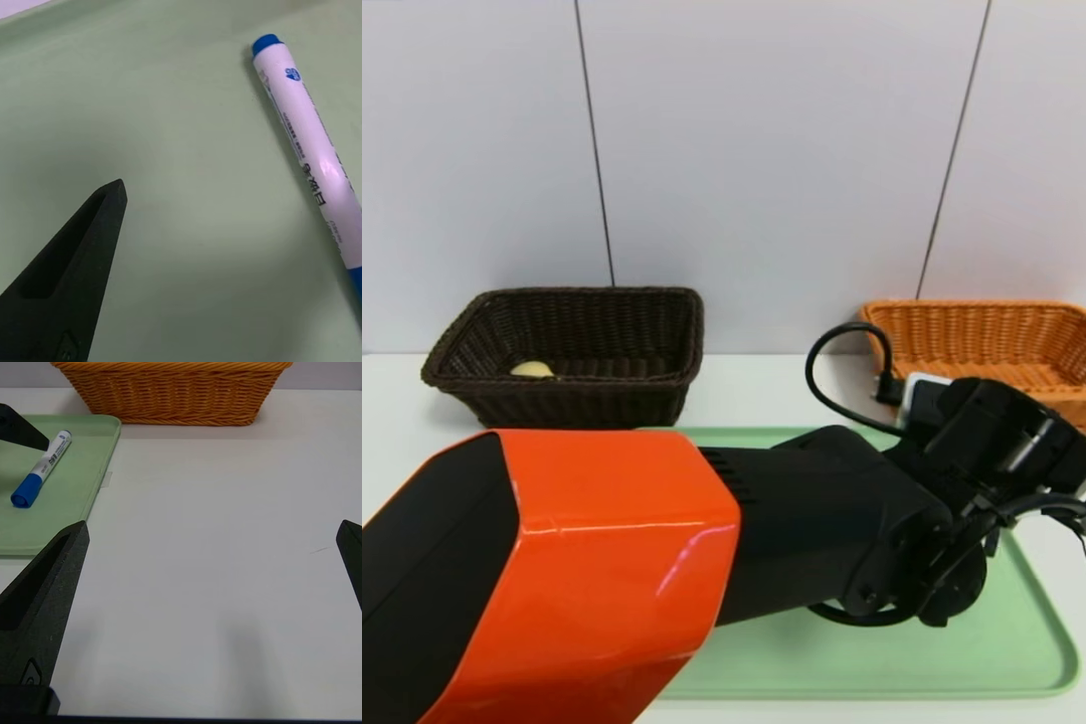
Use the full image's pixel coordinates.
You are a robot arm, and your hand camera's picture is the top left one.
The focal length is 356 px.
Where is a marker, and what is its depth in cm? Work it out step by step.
Position in the image: (320, 160)
Edge pixels: (318, 205), (353, 189)
Apparent span = sqrt((353 - 318)**2 + (205 - 189)**2) = 38 px
True span ~ 1.5 cm
Distance from the camera = focal length * true span / apparent span = 356 * 1.5 / 38 = 14.1 cm
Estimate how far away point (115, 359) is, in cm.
14.9
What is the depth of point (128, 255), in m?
0.16
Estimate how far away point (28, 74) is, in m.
0.17
